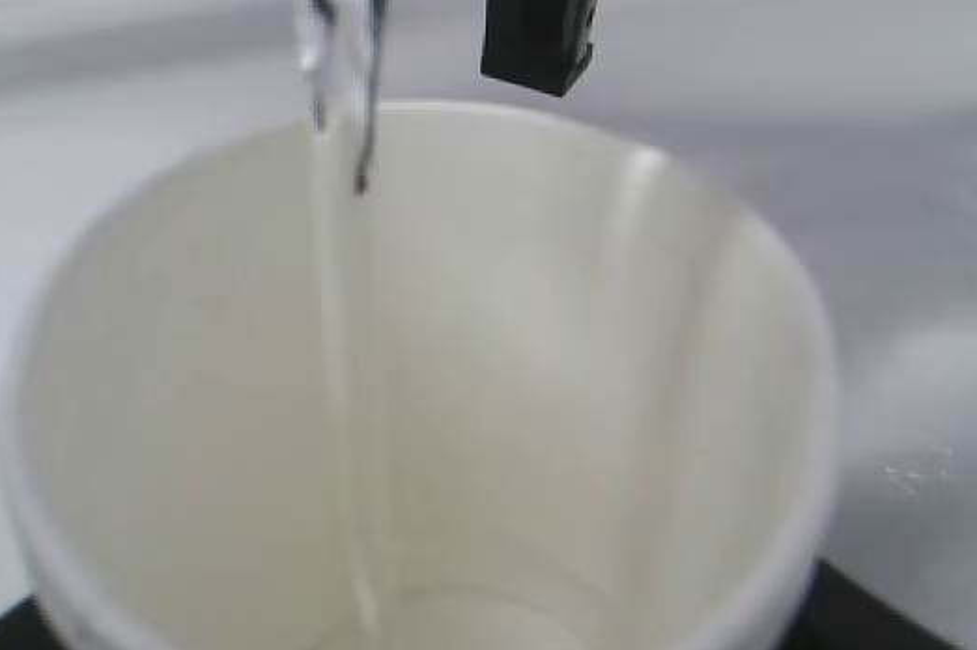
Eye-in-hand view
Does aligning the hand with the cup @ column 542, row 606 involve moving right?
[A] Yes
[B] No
A
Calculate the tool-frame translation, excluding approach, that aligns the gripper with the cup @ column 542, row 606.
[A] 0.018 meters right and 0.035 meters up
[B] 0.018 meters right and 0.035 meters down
B
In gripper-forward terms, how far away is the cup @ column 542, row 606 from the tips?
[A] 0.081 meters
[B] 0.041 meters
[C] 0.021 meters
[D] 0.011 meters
C
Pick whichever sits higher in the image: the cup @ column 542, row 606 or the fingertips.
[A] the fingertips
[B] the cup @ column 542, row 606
A
